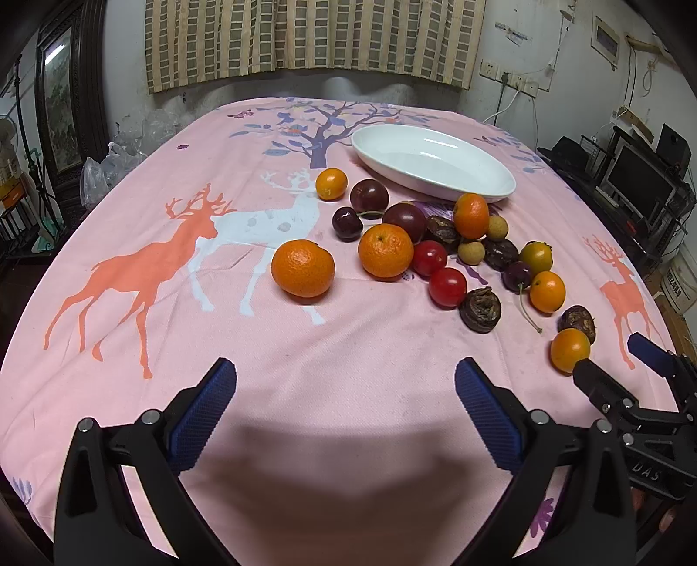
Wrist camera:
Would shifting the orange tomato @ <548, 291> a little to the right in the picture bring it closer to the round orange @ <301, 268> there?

no

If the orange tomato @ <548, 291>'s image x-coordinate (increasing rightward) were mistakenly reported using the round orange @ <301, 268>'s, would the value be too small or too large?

too small

